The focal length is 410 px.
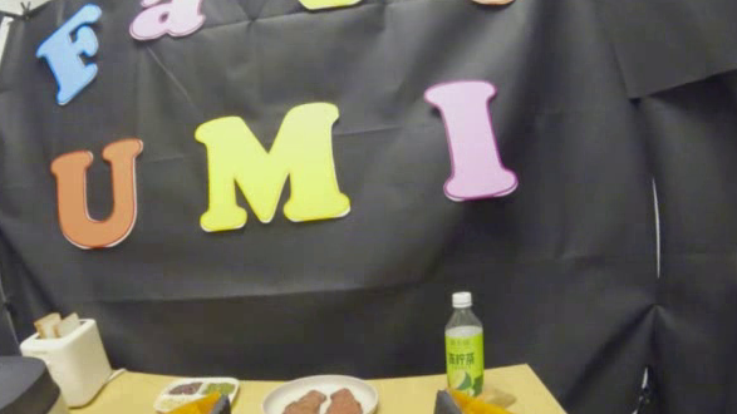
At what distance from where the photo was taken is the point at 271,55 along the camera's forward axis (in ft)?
3.008

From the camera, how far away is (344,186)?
2.892ft

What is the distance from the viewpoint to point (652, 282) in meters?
0.789

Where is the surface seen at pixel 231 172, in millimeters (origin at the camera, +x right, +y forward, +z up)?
(-314, 896, 95)

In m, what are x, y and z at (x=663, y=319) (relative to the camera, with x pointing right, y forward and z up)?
(0.721, 0.739, -0.277)

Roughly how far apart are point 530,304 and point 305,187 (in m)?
0.585

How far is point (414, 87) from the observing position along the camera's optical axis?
890 mm

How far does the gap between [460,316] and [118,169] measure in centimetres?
87.6

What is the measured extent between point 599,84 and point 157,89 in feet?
3.661

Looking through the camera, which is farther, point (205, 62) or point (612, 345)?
point (205, 62)

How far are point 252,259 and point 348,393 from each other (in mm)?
399

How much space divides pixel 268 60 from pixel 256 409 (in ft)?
2.871

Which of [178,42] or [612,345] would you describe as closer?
[612,345]

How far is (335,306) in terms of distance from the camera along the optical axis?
0.847 meters

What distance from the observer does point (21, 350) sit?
1.691 feet

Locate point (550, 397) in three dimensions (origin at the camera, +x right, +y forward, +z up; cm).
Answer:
(31.0, 54.5, -34.1)

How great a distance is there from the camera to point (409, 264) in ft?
2.793

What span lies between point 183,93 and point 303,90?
0.307 m

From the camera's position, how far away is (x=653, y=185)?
31.76 inches

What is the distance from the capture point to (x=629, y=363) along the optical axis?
30.83 inches
